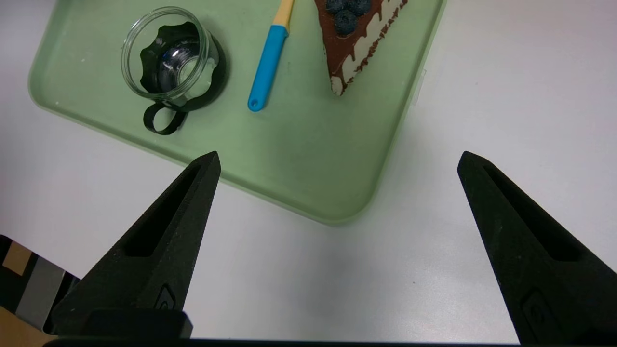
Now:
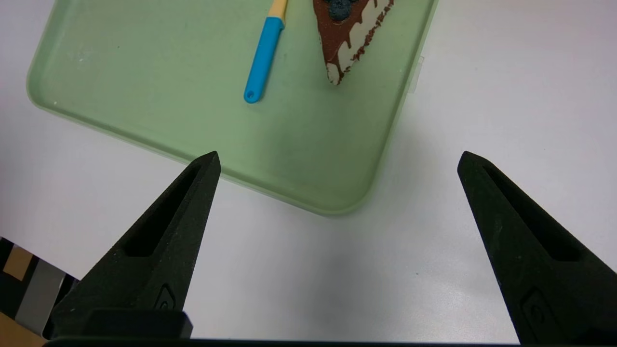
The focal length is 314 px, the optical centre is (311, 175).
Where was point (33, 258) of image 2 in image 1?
[32, 255]
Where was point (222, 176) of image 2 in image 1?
[223, 181]
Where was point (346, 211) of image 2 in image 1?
[347, 220]
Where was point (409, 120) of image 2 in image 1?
[410, 132]
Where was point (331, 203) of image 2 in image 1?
[332, 211]
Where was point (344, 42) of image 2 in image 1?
[348, 56]
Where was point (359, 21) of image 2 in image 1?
[364, 35]
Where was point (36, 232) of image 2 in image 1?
[38, 231]
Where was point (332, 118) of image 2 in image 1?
[335, 128]
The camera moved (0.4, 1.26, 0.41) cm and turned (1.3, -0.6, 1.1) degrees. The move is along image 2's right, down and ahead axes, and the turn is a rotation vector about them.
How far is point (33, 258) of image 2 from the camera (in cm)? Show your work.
In image 1: (32, 255)
Lens distortion: small
Corrected for the turn = (32, 255) rotated by (-1.3, 0.6, -1.1) degrees = (38, 267)
Disparity in y = 267 - 258 = 9 px, too small to triangulate
Depth ≈ 45.2 cm
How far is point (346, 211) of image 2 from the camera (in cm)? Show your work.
In image 1: (347, 220)
Lens distortion: small
Corrected for the turn = (347, 220) rotated by (-1.3, 0.6, -1.1) degrees = (351, 227)
Disparity in y = 227 - 211 = 16 px
Pixels from centre = 227 - 175 = 52 px
Depth = (focal length * move down - pixels from centre * move ahead) / disparity = (314 * 1.26 - 52 * 0.41) / 16 = (395.64 - 21.32) / 16 = 374.32 / 16 = 23.4 cm
